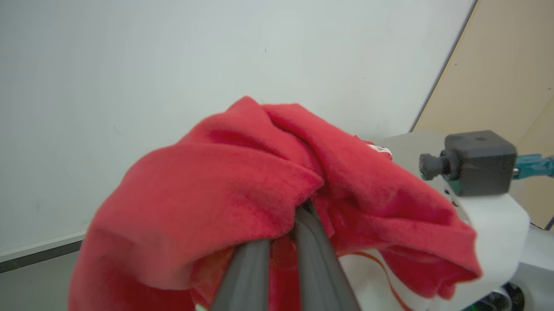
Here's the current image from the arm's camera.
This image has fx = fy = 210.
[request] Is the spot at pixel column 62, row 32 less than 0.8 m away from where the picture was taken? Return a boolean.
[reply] True
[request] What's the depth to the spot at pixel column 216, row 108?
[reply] About 64.0 cm
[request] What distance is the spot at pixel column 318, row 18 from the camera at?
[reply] About 68.6 cm
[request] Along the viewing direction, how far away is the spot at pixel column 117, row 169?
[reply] About 55.8 cm
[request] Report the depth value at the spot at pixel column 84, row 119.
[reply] About 46.3 cm
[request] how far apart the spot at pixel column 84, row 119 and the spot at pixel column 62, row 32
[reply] About 17.8 cm
